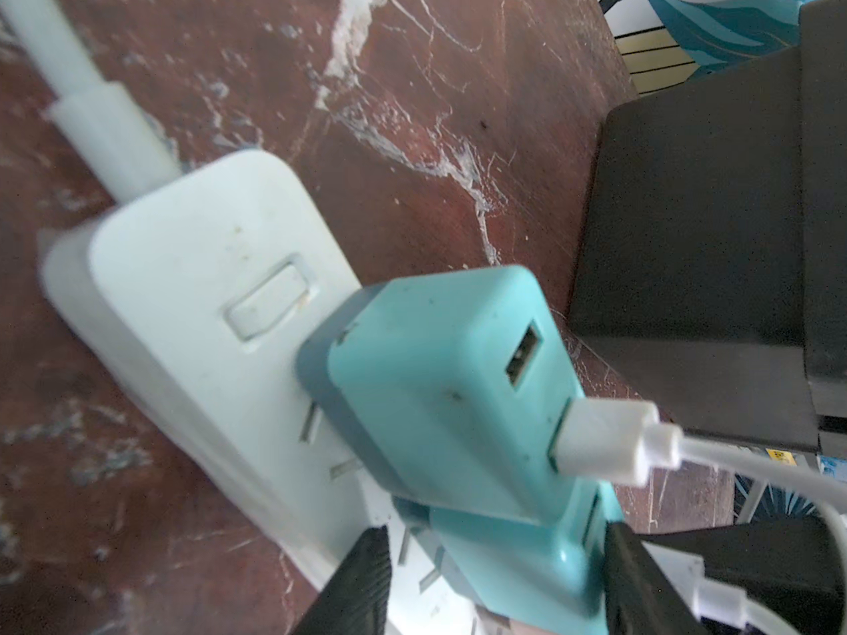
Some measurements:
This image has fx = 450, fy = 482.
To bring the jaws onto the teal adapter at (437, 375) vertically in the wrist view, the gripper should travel 47 mm up.
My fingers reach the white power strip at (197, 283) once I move 46 mm left, 57 mm up and 0 mm forward.
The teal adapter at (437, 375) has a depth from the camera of 66 mm.
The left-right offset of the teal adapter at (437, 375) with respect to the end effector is 8 mm left.
